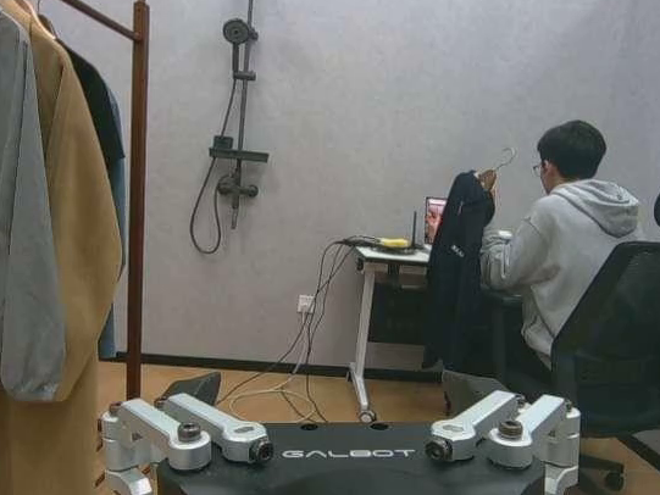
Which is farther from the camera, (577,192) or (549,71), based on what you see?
(549,71)

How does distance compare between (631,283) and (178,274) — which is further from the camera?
(178,274)

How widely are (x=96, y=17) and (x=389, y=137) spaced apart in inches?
58.39

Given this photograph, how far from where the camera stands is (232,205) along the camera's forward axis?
7.842 ft

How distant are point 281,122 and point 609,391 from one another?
175.1 cm

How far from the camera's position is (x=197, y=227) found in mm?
2390

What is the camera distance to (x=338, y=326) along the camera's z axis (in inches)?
99.56

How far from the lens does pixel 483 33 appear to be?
2406mm

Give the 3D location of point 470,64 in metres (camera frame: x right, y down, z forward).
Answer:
(0.681, -0.891, 2.420)

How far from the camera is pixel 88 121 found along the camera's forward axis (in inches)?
30.77

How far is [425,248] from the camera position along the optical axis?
2240mm

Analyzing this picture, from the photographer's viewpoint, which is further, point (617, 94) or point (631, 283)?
point (617, 94)

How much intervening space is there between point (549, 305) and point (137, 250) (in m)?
1.337

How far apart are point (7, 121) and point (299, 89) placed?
1.766m

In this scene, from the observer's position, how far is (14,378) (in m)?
0.732

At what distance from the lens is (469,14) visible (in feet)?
7.830

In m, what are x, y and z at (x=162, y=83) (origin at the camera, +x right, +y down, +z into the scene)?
(-0.791, -0.776, 2.286)
